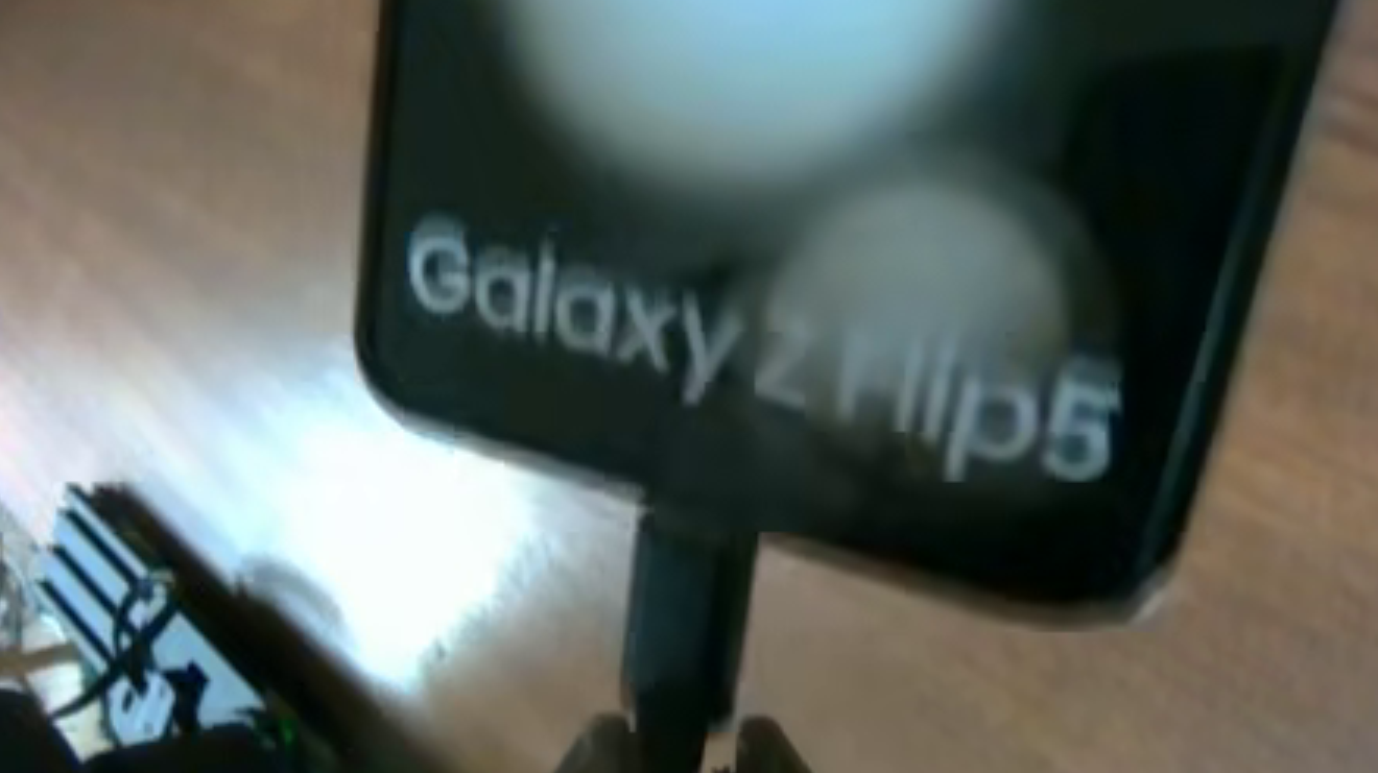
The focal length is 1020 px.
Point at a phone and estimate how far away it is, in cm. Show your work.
Pixel: (797, 176)
Endpoints: (372, 154), (1274, 228)
Apparent size = sqrt((1274 - 372)^2 + (228 - 154)^2) = 905 px
Actual size ≈ 6.8 cm
Distance from the camera = focal length * actual size / apparent size = 1020 * 6.8 / 905 = 7.7 cm
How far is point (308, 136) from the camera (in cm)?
44.9
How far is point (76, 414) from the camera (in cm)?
52.7
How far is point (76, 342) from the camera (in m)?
0.53
